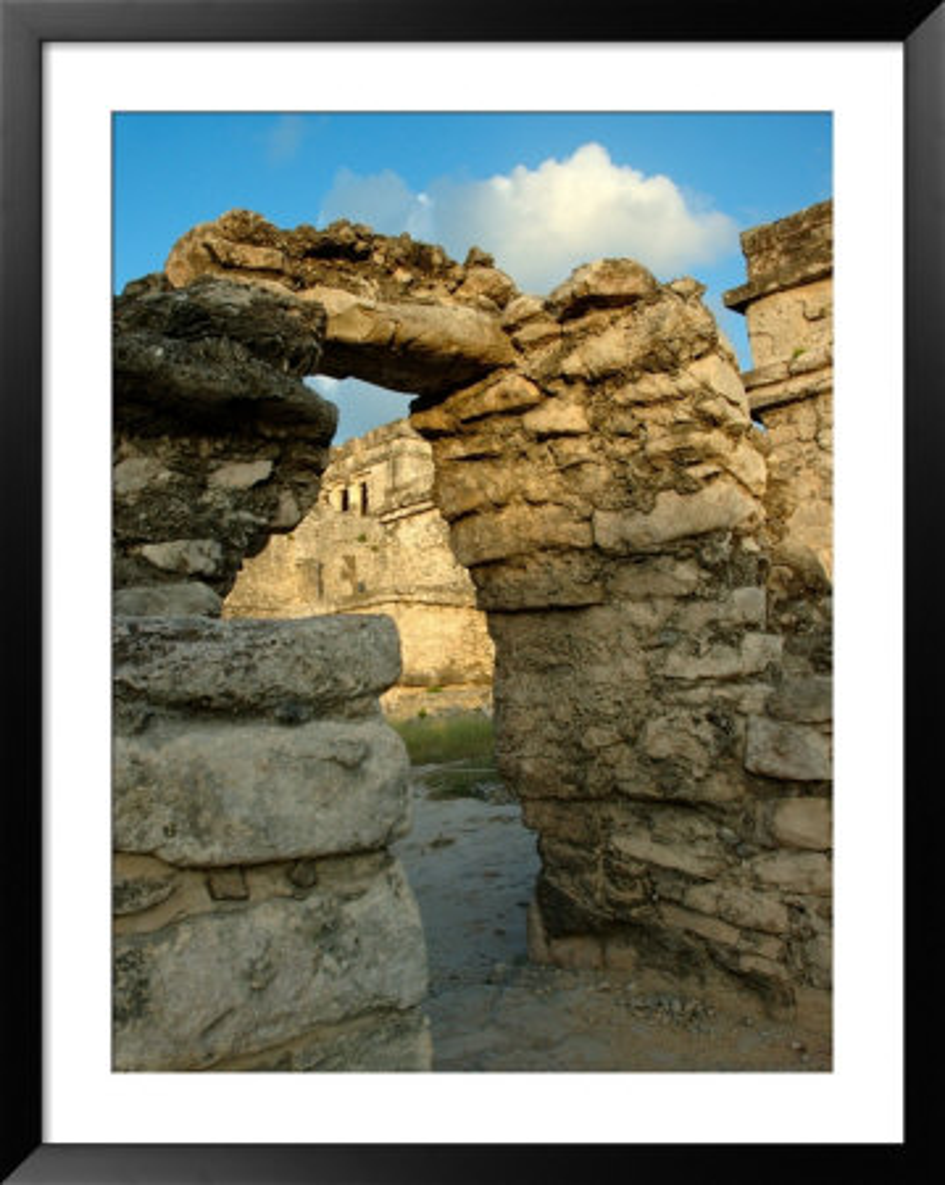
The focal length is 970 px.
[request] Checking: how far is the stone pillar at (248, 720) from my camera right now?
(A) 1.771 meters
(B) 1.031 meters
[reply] A
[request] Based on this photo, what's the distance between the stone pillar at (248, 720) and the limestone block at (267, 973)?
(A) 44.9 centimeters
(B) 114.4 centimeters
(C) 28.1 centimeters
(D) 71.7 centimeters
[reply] A
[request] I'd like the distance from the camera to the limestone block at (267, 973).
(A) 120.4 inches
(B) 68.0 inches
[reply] B
